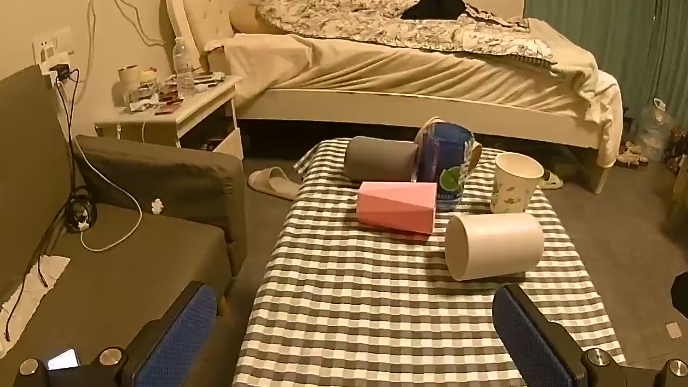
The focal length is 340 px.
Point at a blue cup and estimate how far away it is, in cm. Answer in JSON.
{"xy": [449, 154], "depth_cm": 41.6}
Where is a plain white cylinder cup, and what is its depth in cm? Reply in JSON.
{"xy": [482, 246], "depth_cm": 32.0}
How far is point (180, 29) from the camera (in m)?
1.17
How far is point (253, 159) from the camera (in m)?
1.59
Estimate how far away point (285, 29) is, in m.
1.44
